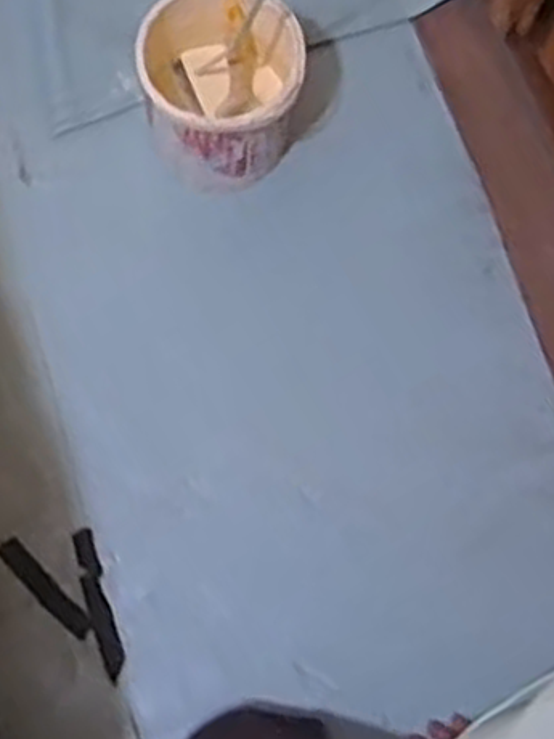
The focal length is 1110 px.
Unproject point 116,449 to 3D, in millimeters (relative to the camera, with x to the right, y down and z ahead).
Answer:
(-192, 95, 1318)

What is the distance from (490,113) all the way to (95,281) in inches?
22.41

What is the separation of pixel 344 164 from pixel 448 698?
2.161ft

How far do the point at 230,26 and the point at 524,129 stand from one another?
16.34 inches

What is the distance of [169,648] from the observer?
4.121 feet

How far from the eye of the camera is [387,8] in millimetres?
1509

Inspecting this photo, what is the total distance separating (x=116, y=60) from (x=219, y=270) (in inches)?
12.83

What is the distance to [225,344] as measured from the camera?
1.360 meters

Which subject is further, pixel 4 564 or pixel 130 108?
pixel 130 108

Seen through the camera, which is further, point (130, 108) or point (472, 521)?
point (130, 108)

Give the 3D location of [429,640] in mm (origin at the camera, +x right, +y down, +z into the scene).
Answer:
(171, 305, 1271)

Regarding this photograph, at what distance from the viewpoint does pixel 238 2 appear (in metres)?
1.291

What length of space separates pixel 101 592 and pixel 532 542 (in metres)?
0.498

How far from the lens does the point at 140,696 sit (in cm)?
123.6

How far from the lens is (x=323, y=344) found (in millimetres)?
1367

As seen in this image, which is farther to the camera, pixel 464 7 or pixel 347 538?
pixel 464 7

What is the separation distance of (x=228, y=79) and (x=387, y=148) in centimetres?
22.9

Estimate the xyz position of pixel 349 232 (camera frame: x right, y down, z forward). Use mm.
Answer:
(91, -175, 1405)

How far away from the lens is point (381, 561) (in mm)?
1293

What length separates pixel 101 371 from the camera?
133.7 centimetres

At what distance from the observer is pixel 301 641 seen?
1.263 metres
